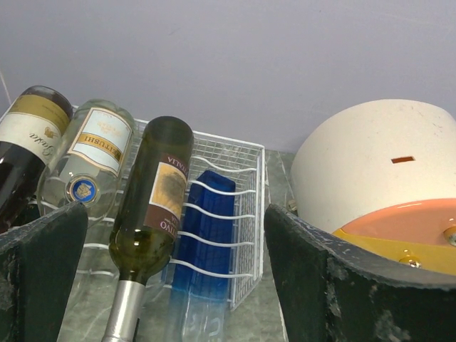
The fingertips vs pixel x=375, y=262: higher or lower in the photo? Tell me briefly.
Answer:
The fingertips are higher in the photo.
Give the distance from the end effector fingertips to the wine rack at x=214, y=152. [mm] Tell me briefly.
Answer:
368 millimeters from the fingertips.
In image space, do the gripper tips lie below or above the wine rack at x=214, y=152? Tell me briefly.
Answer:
In the camera image, the gripper tips are below the wine rack at x=214, y=152.
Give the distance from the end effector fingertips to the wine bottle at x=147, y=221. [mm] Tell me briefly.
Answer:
185 millimeters from the fingertips.
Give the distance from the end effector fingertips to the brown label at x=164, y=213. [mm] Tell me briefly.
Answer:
193 millimeters from the fingertips.
